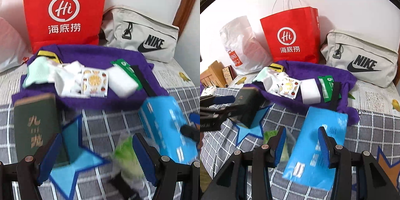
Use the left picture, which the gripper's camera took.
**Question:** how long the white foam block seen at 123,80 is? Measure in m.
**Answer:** That's around 0.086 metres.

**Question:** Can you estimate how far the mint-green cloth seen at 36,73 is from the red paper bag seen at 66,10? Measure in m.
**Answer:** approx 0.194 metres

